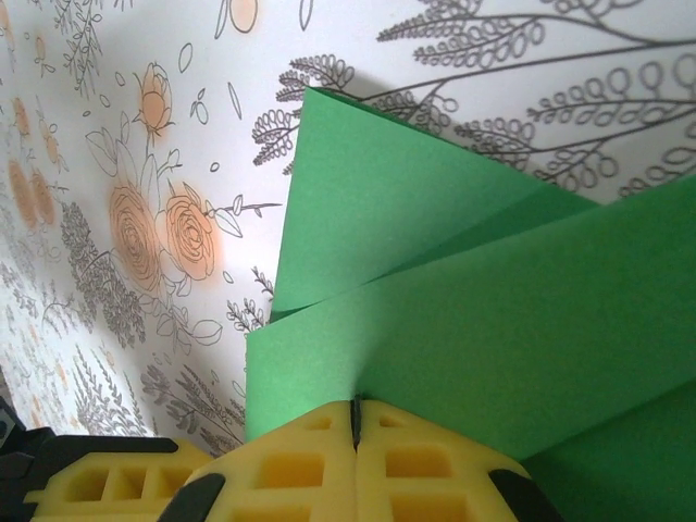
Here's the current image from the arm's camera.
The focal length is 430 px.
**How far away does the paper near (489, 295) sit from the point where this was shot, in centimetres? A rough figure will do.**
6

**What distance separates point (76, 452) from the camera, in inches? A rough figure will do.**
5

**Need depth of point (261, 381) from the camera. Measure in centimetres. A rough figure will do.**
11

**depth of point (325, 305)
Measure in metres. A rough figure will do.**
0.09

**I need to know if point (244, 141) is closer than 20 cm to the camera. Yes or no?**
Yes

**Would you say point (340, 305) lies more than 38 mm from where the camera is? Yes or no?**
Yes

